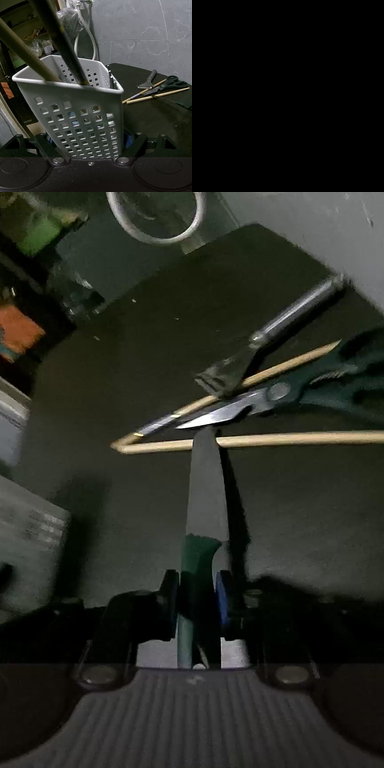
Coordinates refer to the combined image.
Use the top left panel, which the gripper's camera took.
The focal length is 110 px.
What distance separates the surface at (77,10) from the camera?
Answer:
544 mm or so.
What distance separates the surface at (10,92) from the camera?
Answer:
1242 mm or so.
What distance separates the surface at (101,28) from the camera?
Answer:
633 mm or so.
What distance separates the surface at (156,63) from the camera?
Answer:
420 mm or so.
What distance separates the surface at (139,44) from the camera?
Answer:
451 mm or so.
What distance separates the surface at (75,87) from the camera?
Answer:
66 mm or so.
